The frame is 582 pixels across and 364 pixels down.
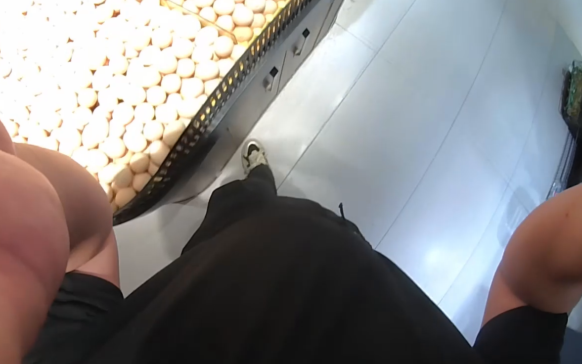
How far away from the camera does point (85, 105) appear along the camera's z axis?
511mm

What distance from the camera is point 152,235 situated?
1.405 meters

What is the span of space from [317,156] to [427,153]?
61.7 centimetres

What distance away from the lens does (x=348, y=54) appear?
1.535m

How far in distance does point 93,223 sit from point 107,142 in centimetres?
41.3

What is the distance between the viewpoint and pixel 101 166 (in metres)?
0.536

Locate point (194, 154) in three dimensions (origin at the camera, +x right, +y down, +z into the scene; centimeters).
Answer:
(-22.8, -6.7, 69.4)

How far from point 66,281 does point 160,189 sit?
1.574 feet

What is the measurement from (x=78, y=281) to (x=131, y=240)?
52.22 inches

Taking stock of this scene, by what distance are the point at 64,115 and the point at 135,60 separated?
0.197 m

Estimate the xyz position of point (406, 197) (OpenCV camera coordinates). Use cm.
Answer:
(60.5, 7.5, 150.7)

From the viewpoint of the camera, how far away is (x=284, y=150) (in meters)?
1.493

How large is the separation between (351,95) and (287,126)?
365 mm

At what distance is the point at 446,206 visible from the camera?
1.547m

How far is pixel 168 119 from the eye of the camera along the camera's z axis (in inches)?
22.72

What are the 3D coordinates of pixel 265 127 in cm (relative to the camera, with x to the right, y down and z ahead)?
(-12.8, -27.1, 151.1)

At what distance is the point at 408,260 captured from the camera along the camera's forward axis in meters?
1.493

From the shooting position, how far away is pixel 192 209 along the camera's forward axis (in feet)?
5.056
